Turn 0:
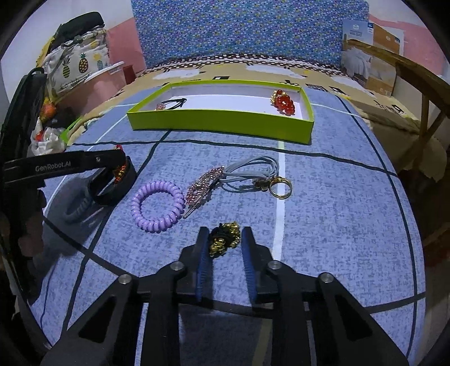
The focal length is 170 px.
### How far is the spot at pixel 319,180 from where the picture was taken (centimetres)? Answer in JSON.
{"estimate_cm": 15}

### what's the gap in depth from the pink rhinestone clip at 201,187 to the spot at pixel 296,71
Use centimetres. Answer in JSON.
{"estimate_cm": 63}

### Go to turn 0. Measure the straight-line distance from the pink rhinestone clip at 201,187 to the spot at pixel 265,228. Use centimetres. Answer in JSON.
{"estimate_cm": 7}

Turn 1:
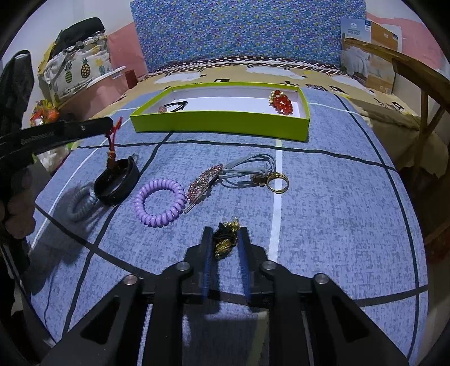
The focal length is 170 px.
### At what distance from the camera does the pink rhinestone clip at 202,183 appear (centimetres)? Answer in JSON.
{"estimate_cm": 17}

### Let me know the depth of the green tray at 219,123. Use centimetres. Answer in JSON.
{"estimate_cm": 22}

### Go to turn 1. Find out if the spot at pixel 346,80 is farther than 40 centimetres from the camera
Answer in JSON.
{"estimate": true}

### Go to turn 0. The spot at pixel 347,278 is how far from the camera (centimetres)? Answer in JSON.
{"estimate_cm": 9}

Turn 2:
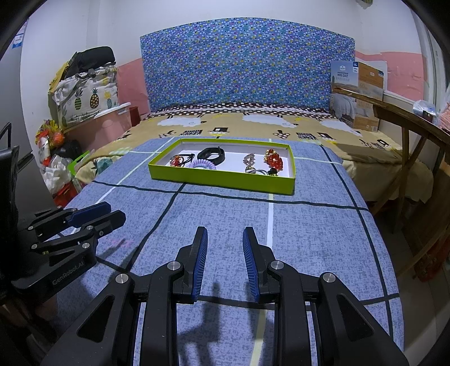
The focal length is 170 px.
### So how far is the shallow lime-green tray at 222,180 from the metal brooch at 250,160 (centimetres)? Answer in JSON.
{"estimate_cm": 11}

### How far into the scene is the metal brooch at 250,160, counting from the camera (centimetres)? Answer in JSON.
{"estimate_cm": 37}

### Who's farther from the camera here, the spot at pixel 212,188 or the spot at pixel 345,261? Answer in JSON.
{"estimate": "spot at pixel 212,188"}

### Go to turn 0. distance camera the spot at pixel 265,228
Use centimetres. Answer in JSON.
{"estimate_cm": 13}

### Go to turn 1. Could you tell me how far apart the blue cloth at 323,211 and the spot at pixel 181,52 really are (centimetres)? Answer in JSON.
{"estimate_cm": 155}

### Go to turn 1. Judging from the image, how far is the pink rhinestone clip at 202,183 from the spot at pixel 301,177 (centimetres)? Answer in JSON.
{"estimate_cm": 10}

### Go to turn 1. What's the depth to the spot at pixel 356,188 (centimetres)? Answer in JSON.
{"estimate_cm": 14}

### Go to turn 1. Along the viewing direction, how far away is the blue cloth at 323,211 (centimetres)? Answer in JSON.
{"estimate_cm": 13}

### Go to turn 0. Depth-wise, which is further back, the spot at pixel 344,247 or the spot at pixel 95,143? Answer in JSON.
{"estimate": "spot at pixel 95,143"}

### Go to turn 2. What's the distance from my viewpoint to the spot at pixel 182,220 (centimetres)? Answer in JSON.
{"estimate_cm": 24}

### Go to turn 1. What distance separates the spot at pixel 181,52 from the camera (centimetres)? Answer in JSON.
{"estimate_cm": 107}

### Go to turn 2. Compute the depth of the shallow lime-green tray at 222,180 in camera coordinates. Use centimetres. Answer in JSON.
{"estimate_cm": 29}

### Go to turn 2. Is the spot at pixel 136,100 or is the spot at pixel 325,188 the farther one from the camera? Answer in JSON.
{"estimate": "spot at pixel 136,100"}

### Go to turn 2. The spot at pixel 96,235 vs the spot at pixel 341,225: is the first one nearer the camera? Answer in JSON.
{"estimate": true}

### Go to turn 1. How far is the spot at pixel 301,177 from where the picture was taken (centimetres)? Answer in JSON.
{"estimate_cm": 16}

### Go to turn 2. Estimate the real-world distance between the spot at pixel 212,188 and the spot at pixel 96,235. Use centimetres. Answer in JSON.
{"estimate_cm": 20}

